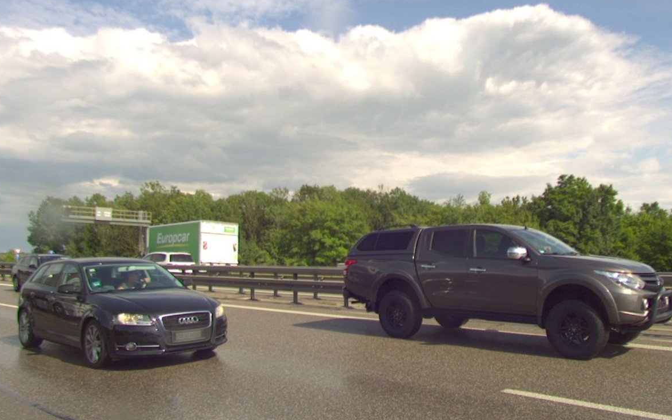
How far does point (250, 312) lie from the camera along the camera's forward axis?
13853 millimetres

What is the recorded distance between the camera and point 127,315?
298 inches

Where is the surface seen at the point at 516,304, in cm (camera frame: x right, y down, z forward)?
(259, 132, 796)

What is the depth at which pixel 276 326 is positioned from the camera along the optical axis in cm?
1120

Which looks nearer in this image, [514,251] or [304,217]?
[514,251]

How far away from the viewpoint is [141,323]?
7480 mm

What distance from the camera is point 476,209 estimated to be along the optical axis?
209 ft

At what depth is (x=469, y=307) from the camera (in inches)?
333

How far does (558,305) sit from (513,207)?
6178cm

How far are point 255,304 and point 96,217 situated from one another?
52004 millimetres

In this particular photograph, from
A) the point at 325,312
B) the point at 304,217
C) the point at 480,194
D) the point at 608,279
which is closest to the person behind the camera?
the point at 608,279

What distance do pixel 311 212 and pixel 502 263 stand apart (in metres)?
55.8

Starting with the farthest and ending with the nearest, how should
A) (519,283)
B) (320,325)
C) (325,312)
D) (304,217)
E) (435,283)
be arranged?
(304,217), (325,312), (320,325), (435,283), (519,283)

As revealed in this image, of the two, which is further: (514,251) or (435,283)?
(435,283)

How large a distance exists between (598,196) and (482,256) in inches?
2210

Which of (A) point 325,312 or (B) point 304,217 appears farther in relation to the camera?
(B) point 304,217

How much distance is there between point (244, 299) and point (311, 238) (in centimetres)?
4145

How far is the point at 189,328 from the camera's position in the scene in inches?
306

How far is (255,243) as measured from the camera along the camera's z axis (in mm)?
32775

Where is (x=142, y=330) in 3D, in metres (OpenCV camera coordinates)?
(-2.52, 1.53, 7.51)

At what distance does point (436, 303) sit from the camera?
8909 millimetres

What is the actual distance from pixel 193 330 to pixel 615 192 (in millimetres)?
61219

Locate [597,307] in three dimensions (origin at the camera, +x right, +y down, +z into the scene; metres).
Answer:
(3.39, 1.22, 7.14)
